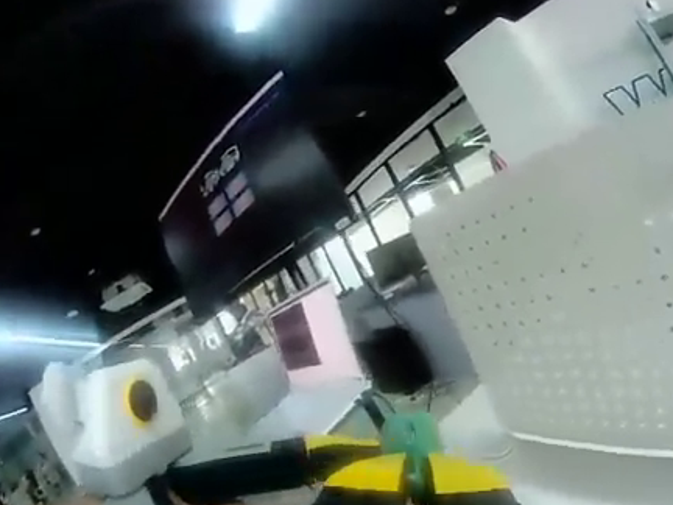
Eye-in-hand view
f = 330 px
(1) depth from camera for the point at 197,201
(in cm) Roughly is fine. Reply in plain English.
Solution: The depth of the point at 197,201 is 78cm.
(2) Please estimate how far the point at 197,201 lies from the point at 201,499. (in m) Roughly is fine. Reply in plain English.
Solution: The actual distance between the point at 197,201 and the point at 201,499 is close to 0.74m.
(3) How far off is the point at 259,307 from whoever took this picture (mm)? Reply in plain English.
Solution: The point at 259,307 appears at a camera distance of 4851mm.
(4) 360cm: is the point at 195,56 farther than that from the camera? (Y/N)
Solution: N
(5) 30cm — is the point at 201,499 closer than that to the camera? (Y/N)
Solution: Y
